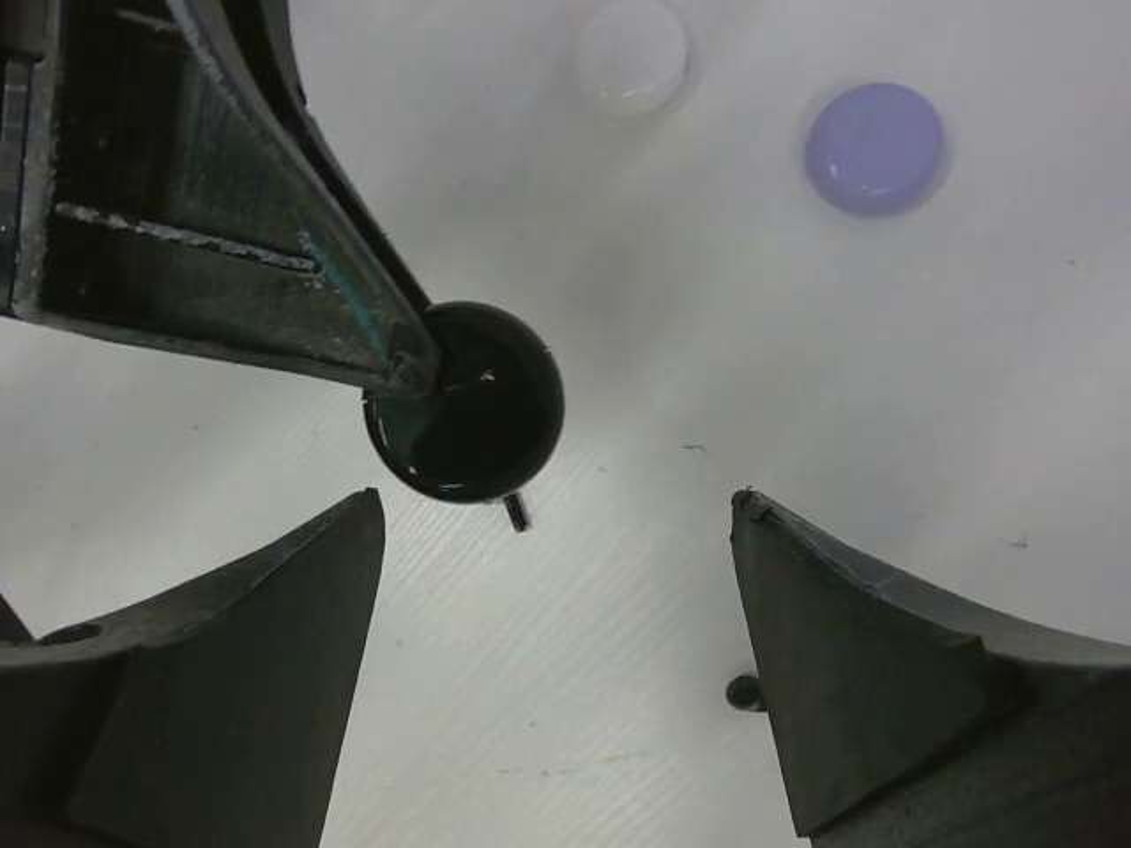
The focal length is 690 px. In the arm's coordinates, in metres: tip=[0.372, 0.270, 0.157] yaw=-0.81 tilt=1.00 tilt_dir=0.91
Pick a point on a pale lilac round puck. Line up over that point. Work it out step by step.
Pale lilac round puck: pixel (875, 147)
Going straight down, the gripper lands at: (637, 497)
Error right in the image: about 0.094 m
Error up in the image: about 0.131 m
Image right, in the arm's axes = (cos(yaw), sin(yaw)) = (cos(-0.81), sin(-0.81)) = (0.689, -0.724)
Image up, in the arm's axes = (-sin(yaw), cos(yaw)) = (0.724, 0.689)
Move = error right * image right + error up * image up = 0.094 * (0.689, -0.724) + 0.131 * (0.724, 0.689) = (0.160, 0.022) m
Target = tip + move = (0.372, 0.270) + (0.160, 0.022) = (0.532, 0.292) m
Distance to move = sqrt(0.160^2 + 0.022^2) = 0.162 m
Already lined up (within 0.02 m)? 0.162 >= 0.02, so no
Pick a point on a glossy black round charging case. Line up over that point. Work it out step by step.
Glossy black round charging case: pixel (469, 424)
Going straight down, the gripper lands at: (637, 497)
Error right in the image: about -0.022 m
Error up in the image: about 0.019 m
Image right, in the arm's axes = (cos(yaw), sin(yaw)) = (cos(-0.81), sin(-0.81)) = (0.689, -0.724)
Image up, in the arm's axes = (-sin(yaw), cos(yaw)) = (0.724, 0.689)
Move = error right * image right + error up * image up = -0.022 * (0.689, -0.724) + 0.019 * (0.724, 0.689) = (-0.001, 0.029) m
Target = tip + move = (0.372, 0.270) + (-0.001, 0.029) = (0.371, 0.299) m
Distance to move = sqrt((-0.001)^2 + 0.029^2) = 0.029 m
Already lined up (within 0.02 m)? 0.029 >= 0.02, so no
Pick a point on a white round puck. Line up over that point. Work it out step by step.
White round puck: pixel (630, 53)
Going straight down, the gripper lands at: (637, 497)
Error right in the image: about 0.002 m
Error up in the image: about 0.182 m
Image right, in the arm's axes = (cos(yaw), sin(yaw)) = (cos(-0.81), sin(-0.81)) = (0.689, -0.724)
Image up, in the arm's axes = (-sin(yaw), cos(yaw)) = (0.724, 0.689)
Move = error right * image right + error up * image up = 0.002 * (0.689, -0.724) + 0.182 * (0.724, 0.689) = (0.133, 0.124) m
Target = tip + move = (0.372, 0.270) + (0.133, 0.124) = (0.505, 0.394) m
Distance to move = sqrt(0.133^2 + 0.124^2) = 0.182 m
Already lined up (within 0.02 m)? 0.182 >= 0.02, so no
